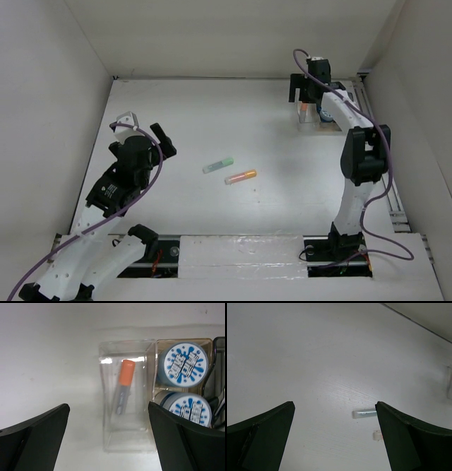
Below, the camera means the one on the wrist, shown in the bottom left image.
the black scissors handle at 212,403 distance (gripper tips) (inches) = 8.2
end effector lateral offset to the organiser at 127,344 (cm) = right by 3.2
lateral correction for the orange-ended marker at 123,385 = right
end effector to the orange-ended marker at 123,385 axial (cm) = 9.2
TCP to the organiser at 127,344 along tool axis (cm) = 14.7
